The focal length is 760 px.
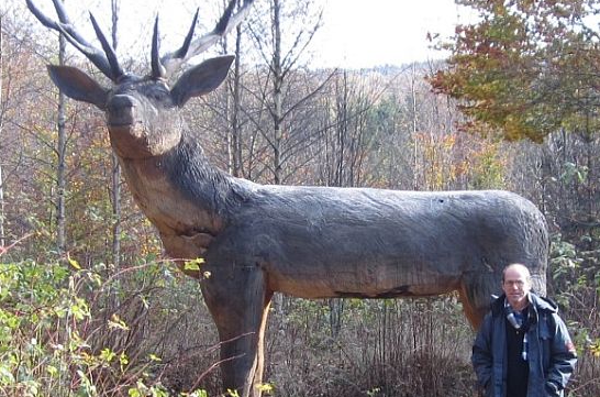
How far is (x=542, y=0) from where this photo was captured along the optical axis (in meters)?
10.5

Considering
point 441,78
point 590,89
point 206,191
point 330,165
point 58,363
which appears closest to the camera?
point 58,363

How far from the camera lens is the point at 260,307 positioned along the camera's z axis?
4.62 metres

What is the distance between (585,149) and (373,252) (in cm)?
837

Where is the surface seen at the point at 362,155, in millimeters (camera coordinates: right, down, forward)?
(684, -471, 8424)

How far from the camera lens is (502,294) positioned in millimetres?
4379

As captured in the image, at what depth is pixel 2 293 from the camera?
3109 millimetres

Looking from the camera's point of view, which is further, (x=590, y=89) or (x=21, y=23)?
(x=21, y=23)

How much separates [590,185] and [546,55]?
6.88 ft

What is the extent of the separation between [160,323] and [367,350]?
201 cm

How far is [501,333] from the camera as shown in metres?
4.02

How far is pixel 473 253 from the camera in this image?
183 inches

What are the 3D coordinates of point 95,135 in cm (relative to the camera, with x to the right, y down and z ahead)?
(-378, -115, 1415)

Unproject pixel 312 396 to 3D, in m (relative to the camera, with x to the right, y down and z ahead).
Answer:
(0.12, 1.87, 7.17)

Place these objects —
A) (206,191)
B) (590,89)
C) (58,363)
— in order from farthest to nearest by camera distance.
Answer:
1. (590,89)
2. (206,191)
3. (58,363)

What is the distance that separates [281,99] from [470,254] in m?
4.96

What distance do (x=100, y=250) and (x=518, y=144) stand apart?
45.3 feet

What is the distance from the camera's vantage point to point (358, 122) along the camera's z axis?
29.8 ft

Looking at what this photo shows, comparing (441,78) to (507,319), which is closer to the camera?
(507,319)

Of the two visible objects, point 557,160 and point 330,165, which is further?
point 557,160

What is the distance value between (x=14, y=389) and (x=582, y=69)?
8.34m

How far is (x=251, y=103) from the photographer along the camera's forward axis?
14201 mm

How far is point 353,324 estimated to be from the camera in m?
8.58
